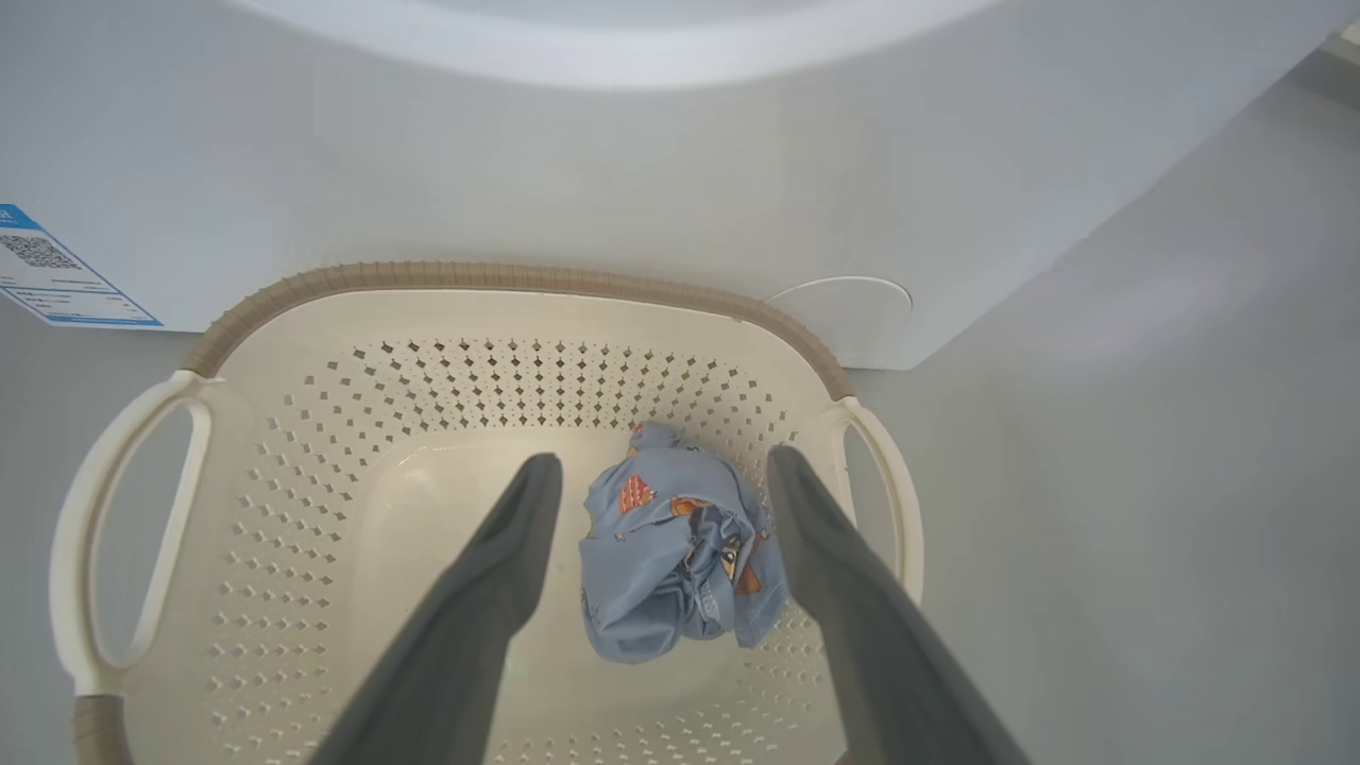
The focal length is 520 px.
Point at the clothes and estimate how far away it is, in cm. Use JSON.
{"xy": [681, 553], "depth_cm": 21.8}
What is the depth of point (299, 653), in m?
0.23
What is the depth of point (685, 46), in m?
0.16
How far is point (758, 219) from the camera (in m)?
0.22
